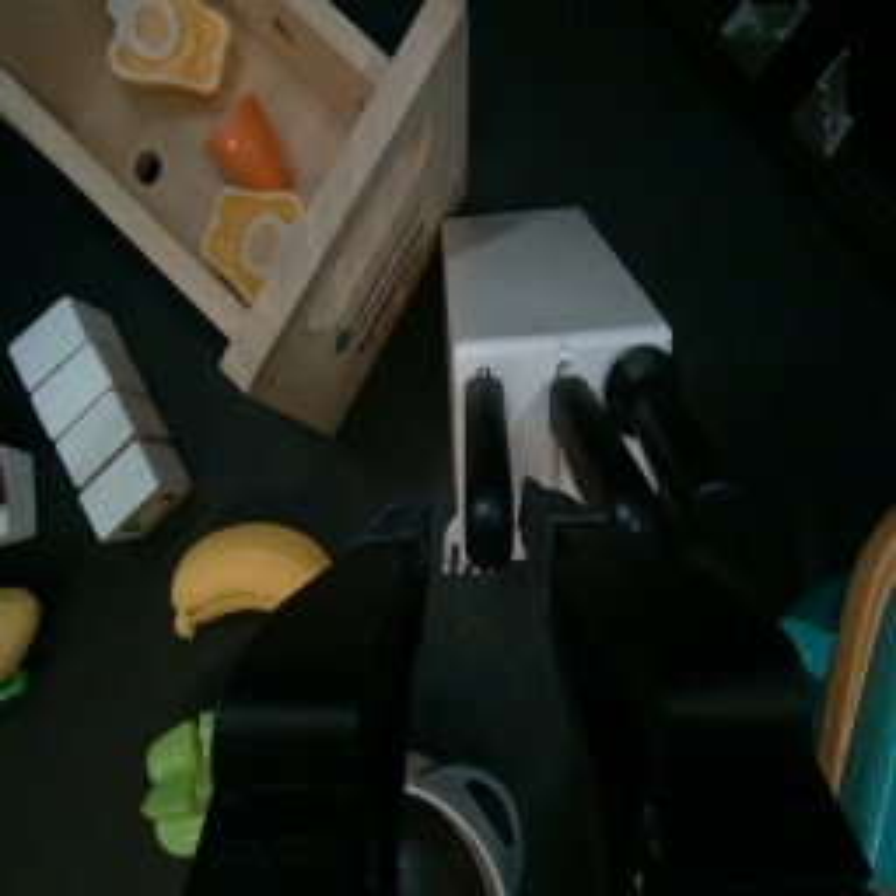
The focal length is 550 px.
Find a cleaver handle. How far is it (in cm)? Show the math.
Location: (484, 449)
Edge pixels: (490, 376), (490, 568)
Apparent size = 568 - 376 = 192 px
Physical size ≈ 5.2 cm
Depth = focal length × physical size / apparent size = 550 × 5.2 / 192 = 14.9 cm
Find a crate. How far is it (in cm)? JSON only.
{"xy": [302, 159], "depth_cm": 30.6}
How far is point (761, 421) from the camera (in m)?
0.304
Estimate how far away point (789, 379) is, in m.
0.305
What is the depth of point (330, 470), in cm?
30.9
